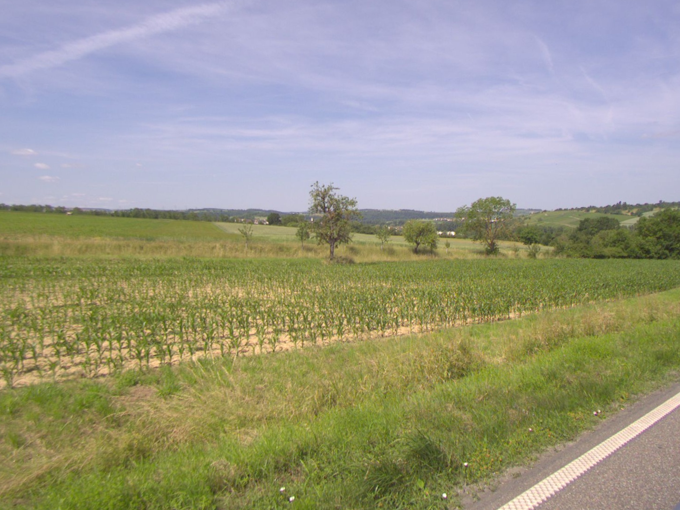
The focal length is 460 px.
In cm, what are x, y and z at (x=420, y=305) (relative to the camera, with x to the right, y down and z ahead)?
(252, 151, 1431)

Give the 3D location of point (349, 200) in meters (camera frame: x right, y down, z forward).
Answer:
(0.85, -4.48, 39.06)

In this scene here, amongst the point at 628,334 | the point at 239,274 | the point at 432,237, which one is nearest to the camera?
the point at 628,334

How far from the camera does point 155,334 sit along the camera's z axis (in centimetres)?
965

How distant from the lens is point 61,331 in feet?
31.2

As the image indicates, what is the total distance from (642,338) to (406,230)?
65504 mm

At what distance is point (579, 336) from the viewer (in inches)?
332

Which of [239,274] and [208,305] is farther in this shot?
[239,274]

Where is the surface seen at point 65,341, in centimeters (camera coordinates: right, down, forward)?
(-525, 159, 886)

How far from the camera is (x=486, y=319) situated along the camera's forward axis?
13814mm

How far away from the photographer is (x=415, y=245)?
76.4 meters

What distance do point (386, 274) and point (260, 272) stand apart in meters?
7.55

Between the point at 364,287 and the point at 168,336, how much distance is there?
37.9 ft

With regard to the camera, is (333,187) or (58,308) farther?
(333,187)

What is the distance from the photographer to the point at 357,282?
22120 millimetres

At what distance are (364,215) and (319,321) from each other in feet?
93.6

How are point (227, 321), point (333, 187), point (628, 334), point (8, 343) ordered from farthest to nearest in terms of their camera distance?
point (333, 187) → point (227, 321) → point (628, 334) → point (8, 343)

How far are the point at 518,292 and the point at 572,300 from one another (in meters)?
2.32

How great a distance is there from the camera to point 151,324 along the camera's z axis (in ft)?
32.5

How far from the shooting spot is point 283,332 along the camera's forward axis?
10.9 metres

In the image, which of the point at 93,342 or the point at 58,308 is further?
the point at 58,308

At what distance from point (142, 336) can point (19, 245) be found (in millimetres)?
29453

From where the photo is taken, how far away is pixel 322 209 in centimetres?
3845
